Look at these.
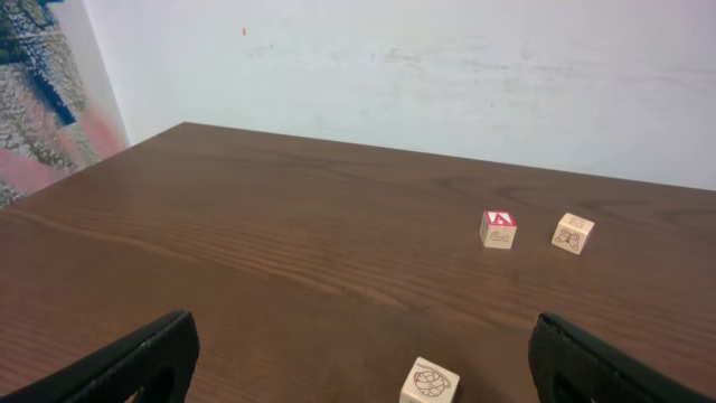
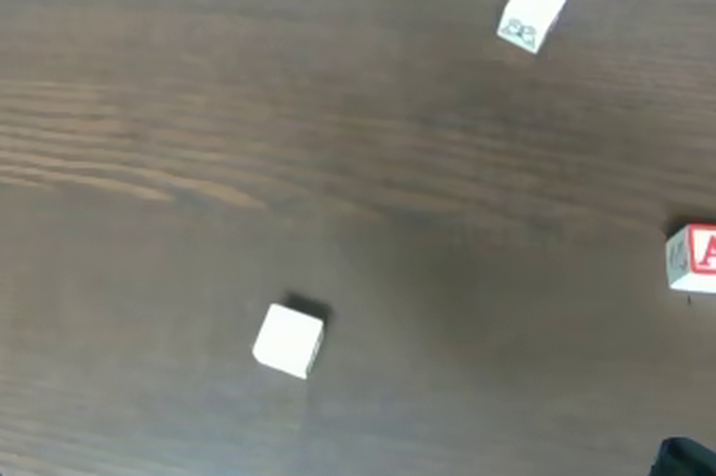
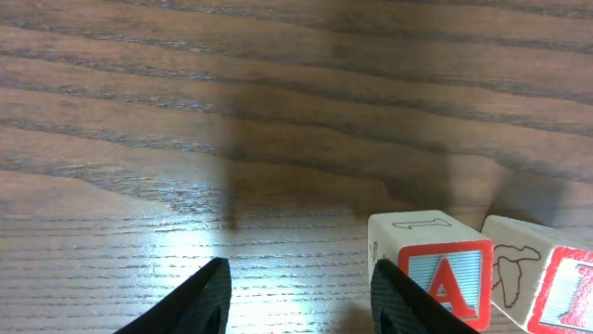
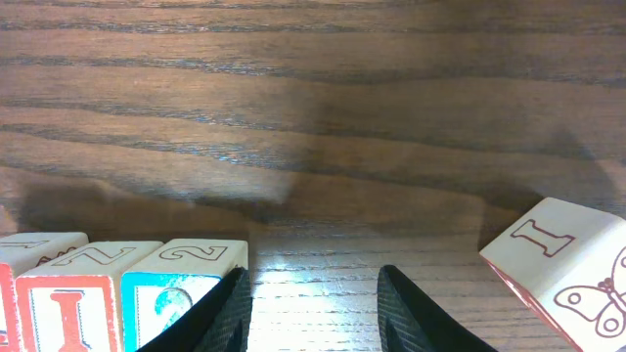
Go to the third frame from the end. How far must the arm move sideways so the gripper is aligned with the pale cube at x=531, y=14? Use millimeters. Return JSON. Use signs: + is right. {"right_mm": 138}
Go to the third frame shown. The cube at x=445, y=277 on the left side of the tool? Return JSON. {"answer": false}
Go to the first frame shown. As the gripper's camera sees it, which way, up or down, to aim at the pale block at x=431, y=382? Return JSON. {"answer": "down"}
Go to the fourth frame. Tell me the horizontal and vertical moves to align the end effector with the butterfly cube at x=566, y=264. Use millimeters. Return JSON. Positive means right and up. {"right_mm": 67, "up_mm": 16}
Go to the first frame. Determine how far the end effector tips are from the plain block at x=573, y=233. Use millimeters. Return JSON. {"answer_mm": 373}
